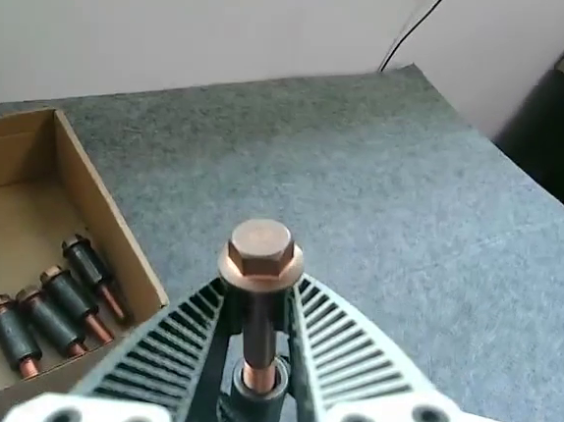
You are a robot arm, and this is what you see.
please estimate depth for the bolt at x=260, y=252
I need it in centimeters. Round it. 11
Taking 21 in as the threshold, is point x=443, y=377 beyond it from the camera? No.
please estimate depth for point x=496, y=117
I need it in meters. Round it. 0.99
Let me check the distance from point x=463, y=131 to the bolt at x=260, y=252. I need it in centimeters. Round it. 58
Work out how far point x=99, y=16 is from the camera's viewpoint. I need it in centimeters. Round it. 37
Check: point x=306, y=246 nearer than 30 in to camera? Yes.
